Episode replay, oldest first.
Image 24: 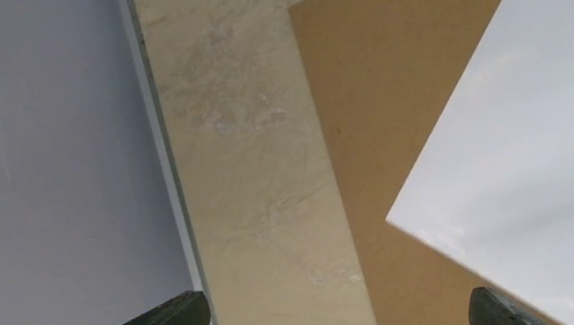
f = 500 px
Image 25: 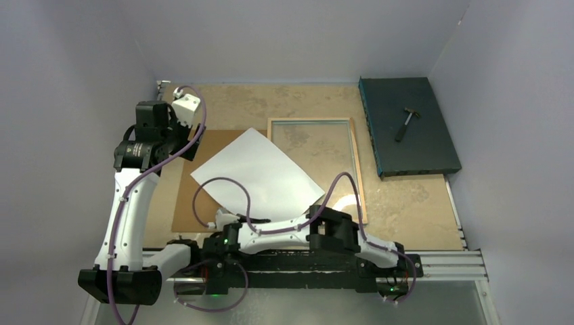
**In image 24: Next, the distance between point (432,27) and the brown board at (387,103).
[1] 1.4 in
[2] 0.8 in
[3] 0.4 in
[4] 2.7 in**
4

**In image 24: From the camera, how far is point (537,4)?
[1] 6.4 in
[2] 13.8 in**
2

